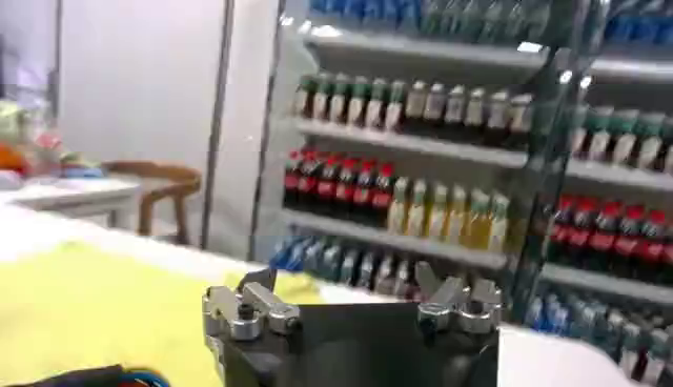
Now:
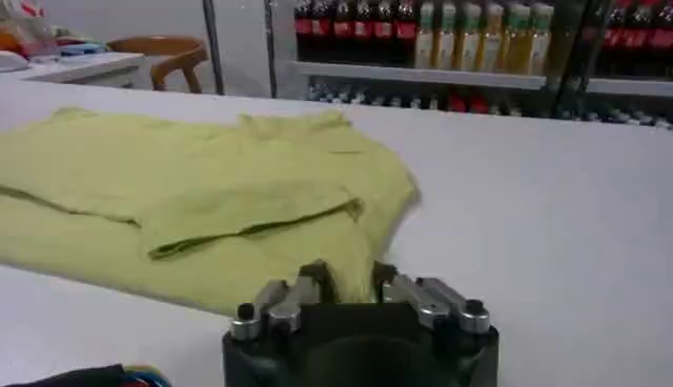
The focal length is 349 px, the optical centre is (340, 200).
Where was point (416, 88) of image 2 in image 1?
[388, 249]
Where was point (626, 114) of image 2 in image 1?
[582, 300]
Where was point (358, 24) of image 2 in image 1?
[339, 187]
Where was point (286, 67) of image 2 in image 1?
[270, 212]
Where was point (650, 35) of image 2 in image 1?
[590, 235]
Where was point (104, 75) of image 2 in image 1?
[96, 200]
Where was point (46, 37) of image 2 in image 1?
[55, 161]
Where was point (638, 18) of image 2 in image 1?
[578, 220]
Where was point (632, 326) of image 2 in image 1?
out of view
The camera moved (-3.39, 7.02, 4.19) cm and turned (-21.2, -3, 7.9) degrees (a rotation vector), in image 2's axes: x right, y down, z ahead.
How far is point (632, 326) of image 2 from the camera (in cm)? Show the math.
Same point in image 1: out of view, so can't triangulate
Depth by eye ≈ 19.9 cm
